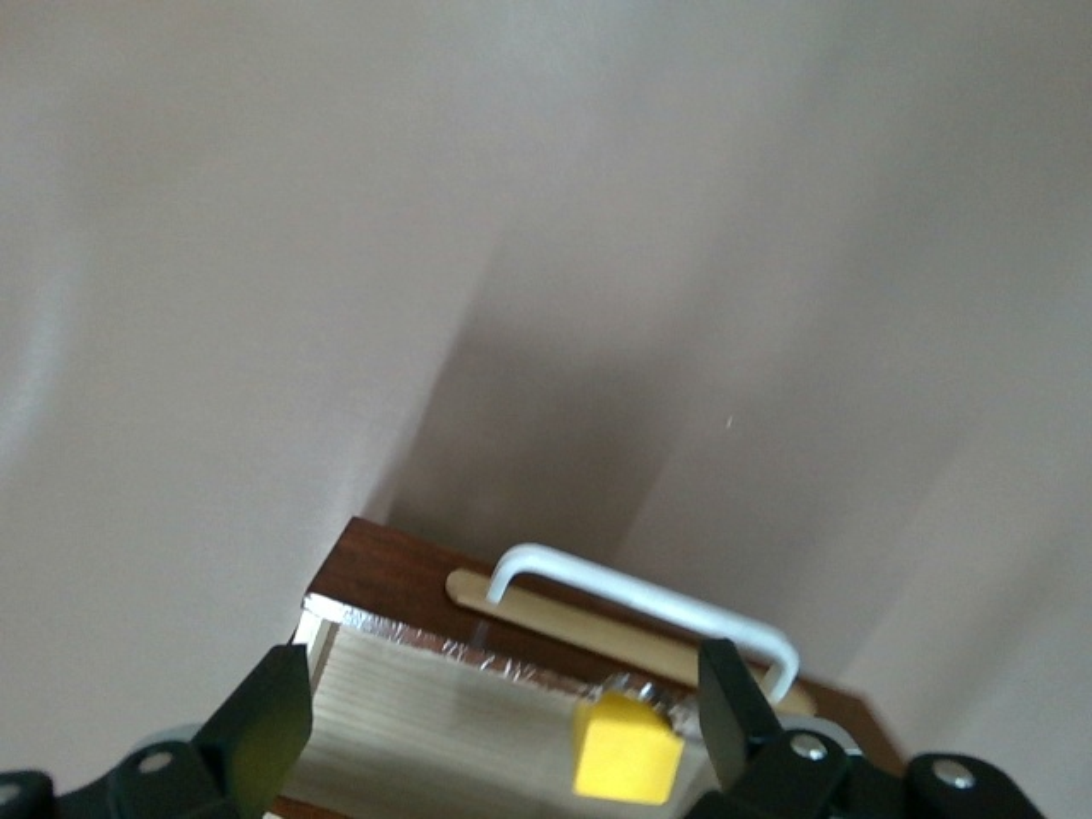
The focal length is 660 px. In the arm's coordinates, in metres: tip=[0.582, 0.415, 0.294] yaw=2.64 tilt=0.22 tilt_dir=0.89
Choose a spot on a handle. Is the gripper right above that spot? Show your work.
Handle: pixel (529, 558)
Going straight down, the gripper lands at: (546, 359)
Offset right in the picture ≈ -0.004 m
Offset up in the picture ≈ -0.064 m
Picture right, in the arm's axes = (cos(yaw), sin(yaw)) = (cos(2.64), sin(2.64)) = (-0.877, 0.481)
Picture up, in the arm's axes = (-sin(yaw), cos(yaw)) = (-0.481, -0.877)
Move = offset right · picture right + offset up · picture up = -0.004 · (-0.877, 0.481) + (-0.064) · (-0.481, -0.877) = (0.034, 0.054) m
Target = tip + move = (0.582, 0.415) + (0.034, 0.054) = (0.616, 0.469) m
Length of the move = √(0.034² + 0.054²) = 0.064 m
Lined up (within 0.02 m)? 0.064 ≥ 0.02, so no
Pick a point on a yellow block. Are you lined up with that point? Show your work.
Yellow block: pixel (627, 749)
Going straight down, the gripper lands at: (546, 359)
Offset right in the picture ≈ 0.044 m
Offset up in the picture ≈ -0.155 m
Picture right, in the arm's axes = (cos(yaw), sin(yaw)) = (cos(2.64), sin(2.64)) = (-0.877, 0.481)
Picture up, in the arm's axes = (-sin(yaw), cos(yaw)) = (-0.481, -0.877)
Move = offset right · picture right + offset up · picture up = 0.044 · (-0.877, 0.481) + (-0.155) · (-0.481, -0.877) = (0.036, 0.157) m
Target = tip + move = (0.582, 0.415) + (0.036, 0.157) = (0.618, 0.572) m
Length of the move = √(0.036² + 0.157²) = 0.161 m
Lined up (within 0.02 m)? 0.161 ≥ 0.02, so no
